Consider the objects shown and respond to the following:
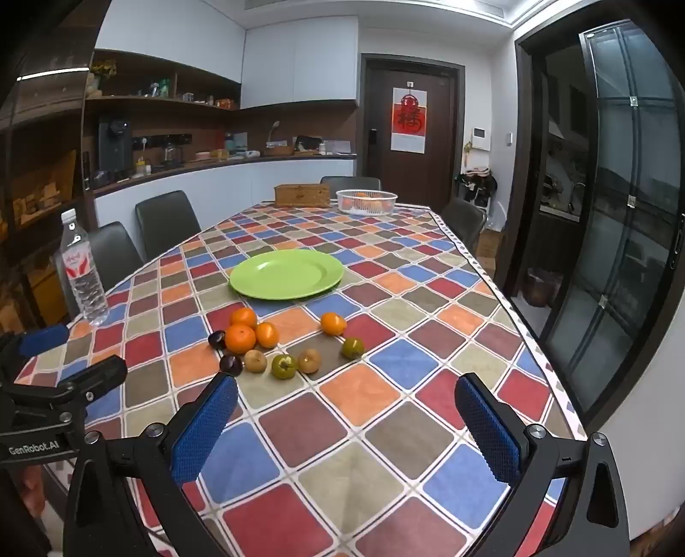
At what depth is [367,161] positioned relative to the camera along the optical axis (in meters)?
2.331

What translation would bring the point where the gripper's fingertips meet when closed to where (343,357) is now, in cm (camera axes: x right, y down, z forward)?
(-0.5, 4.0, 19.4)

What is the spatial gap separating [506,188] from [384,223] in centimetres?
149.1

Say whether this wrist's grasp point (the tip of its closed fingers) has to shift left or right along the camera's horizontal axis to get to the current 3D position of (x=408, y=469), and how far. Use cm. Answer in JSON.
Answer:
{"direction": "right", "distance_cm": 5.3}

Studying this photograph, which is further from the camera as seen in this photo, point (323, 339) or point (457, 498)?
point (323, 339)

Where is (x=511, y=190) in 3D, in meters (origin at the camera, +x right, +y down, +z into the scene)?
(1.260, -0.799, 1.615)

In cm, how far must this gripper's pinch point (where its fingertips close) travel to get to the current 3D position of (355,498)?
13.5

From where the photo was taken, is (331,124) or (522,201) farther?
(331,124)

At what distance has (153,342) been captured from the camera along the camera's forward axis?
31.4 cm

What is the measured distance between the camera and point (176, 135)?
1415 mm

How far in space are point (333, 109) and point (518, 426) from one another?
2.549 metres

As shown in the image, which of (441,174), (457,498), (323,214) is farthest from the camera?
(441,174)

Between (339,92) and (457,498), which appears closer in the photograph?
(457,498)

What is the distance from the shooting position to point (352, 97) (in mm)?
1656

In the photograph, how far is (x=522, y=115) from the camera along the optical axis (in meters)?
1.265

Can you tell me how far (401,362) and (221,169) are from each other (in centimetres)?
184.7

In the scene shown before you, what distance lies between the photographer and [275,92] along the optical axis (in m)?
1.666

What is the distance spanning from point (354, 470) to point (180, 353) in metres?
0.268

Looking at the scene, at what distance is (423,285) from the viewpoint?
50.2 centimetres

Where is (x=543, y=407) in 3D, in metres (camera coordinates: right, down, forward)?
(0.241, 0.137, 0.234)

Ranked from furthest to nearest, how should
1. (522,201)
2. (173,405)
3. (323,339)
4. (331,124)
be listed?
(331,124), (522,201), (323,339), (173,405)

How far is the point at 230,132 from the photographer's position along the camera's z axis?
6.810ft

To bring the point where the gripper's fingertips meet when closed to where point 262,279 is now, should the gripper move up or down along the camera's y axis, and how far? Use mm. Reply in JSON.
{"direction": "up", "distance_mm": 67}

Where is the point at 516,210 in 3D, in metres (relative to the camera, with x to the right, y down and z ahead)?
(1.292, -0.646, 1.633)

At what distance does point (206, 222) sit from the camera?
148.9cm

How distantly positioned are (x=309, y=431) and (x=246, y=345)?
135mm

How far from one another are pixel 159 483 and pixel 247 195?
89.94 inches
